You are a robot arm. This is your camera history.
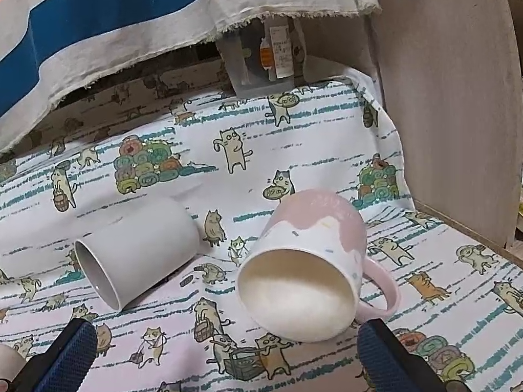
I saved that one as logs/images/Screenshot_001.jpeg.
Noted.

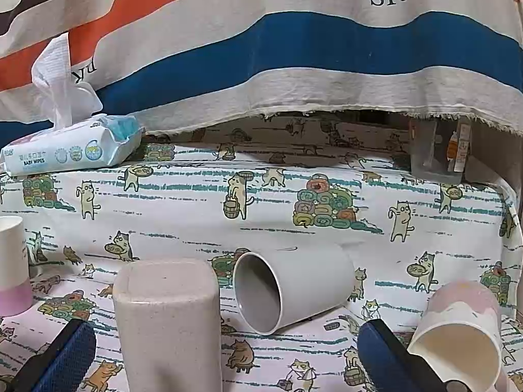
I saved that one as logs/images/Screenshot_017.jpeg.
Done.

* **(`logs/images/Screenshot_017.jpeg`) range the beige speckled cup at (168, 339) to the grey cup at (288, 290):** 13.2 cm
